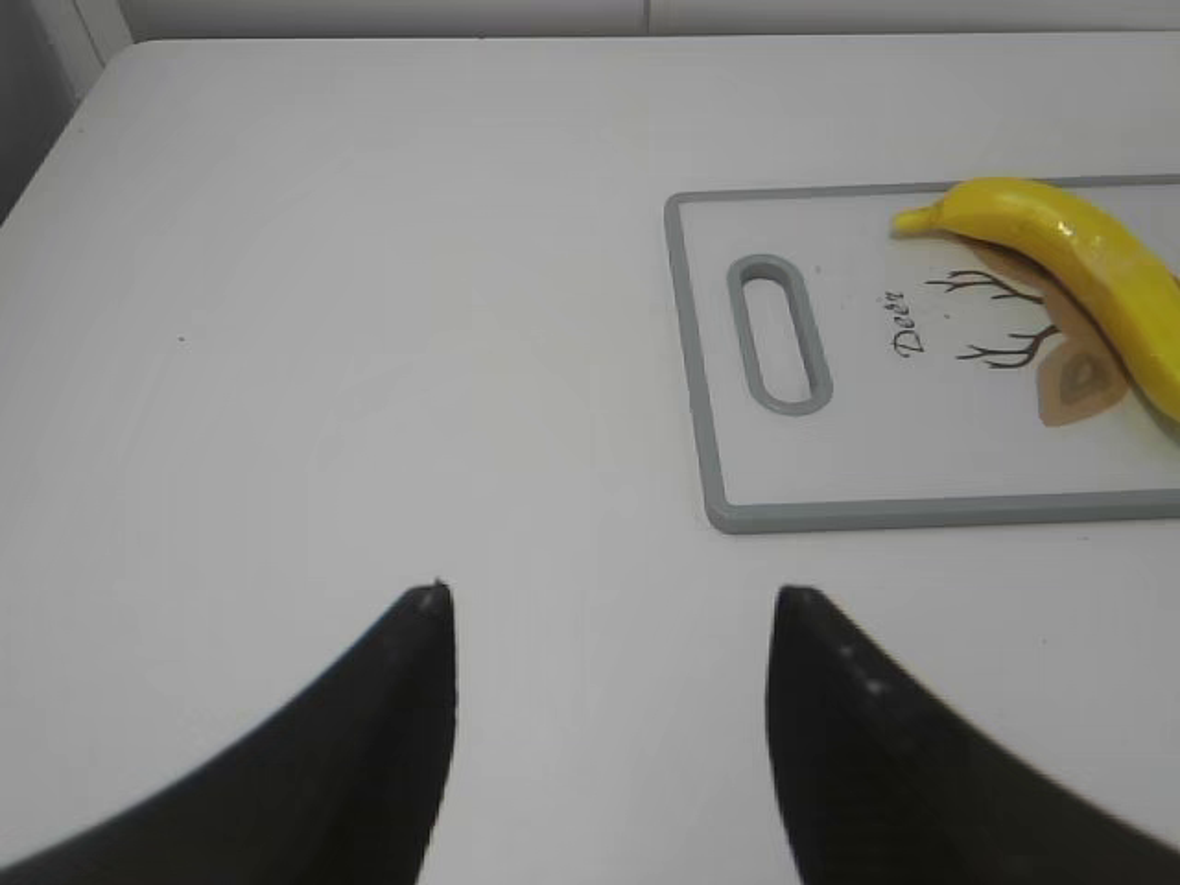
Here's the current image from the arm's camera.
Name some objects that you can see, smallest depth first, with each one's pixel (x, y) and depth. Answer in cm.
1. white cutting board: [913, 430], 42.0 cm
2. yellow banana: [1125, 288], 43.6 cm

